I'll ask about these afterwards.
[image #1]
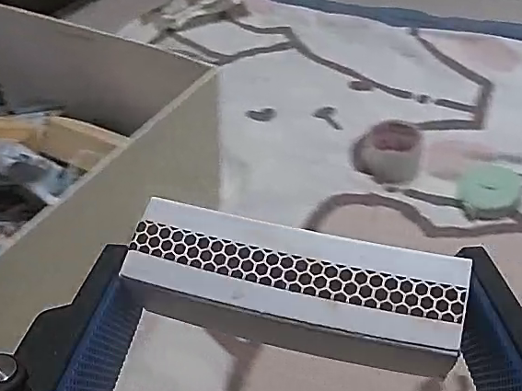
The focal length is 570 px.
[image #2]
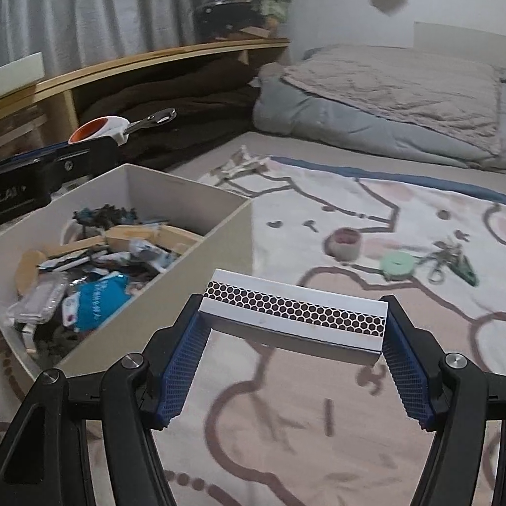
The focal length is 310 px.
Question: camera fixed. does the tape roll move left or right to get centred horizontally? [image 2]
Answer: left

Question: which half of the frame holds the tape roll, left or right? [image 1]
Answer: right

